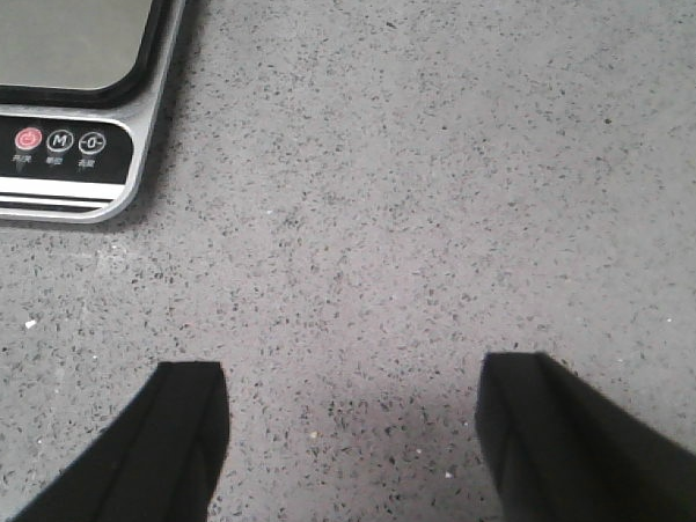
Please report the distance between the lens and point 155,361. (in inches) 9.4 in.
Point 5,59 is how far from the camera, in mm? 260 mm.
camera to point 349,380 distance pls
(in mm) 239 mm.
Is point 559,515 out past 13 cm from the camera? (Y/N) N.
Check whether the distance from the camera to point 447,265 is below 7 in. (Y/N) N.
